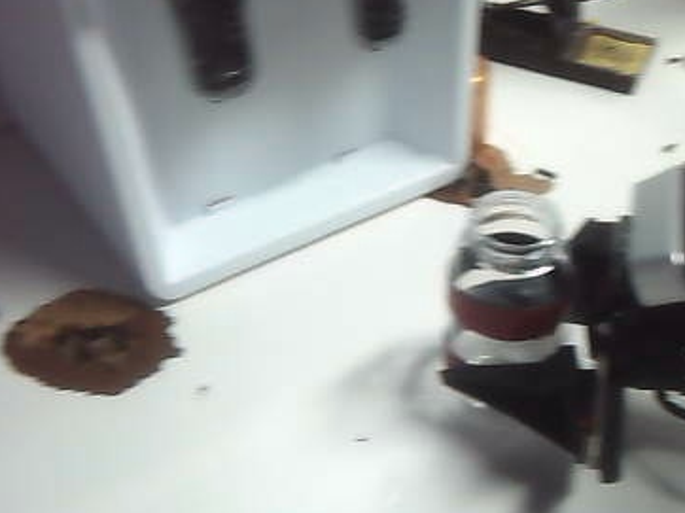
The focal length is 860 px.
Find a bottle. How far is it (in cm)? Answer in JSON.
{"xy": [513, 284], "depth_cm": 39.8}
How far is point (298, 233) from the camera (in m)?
0.572
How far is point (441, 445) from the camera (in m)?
0.479
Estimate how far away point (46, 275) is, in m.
0.564
